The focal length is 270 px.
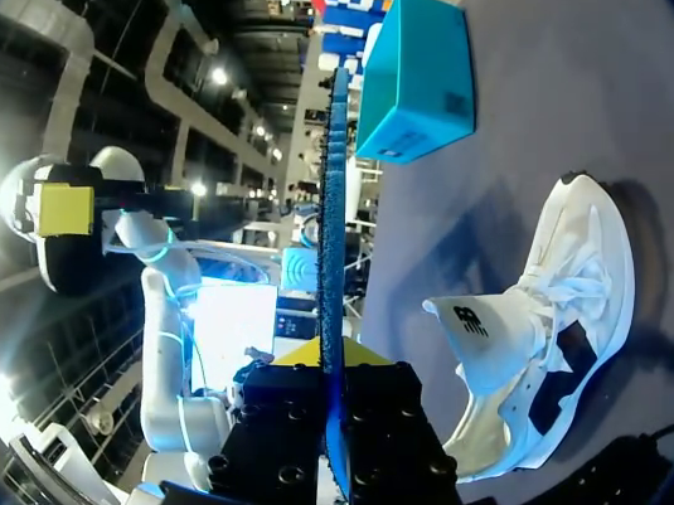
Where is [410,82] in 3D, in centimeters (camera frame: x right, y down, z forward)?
(11.3, -25.7, 33.2)

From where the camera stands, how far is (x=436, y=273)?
481mm

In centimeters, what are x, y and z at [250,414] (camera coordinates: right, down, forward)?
(-2.5, 4.8, 6.4)

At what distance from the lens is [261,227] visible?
667.2 centimetres

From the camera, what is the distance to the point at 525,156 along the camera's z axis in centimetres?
25.0

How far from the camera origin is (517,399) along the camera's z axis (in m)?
0.125

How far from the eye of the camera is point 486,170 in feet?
1.097

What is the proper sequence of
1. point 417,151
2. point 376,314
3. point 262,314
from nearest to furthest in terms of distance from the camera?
point 417,151 < point 376,314 < point 262,314

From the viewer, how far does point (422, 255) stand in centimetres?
55.4

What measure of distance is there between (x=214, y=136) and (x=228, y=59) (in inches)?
96.19

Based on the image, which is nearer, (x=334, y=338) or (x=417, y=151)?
(x=334, y=338)

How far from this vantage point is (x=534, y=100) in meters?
0.216

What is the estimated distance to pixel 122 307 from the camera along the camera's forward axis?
4.211m

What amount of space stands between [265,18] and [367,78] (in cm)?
722.7

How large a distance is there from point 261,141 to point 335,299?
26.036ft

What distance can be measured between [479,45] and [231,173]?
7.551 metres

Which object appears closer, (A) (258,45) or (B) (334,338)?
(B) (334,338)

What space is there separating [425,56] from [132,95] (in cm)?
579.7

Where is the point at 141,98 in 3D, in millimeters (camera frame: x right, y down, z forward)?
(-3973, -3066, 3600)

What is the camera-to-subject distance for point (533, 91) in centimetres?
21.4

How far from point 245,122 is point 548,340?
8.305m

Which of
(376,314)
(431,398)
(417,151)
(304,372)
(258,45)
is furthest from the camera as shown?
(258,45)

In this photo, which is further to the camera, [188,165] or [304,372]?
[188,165]
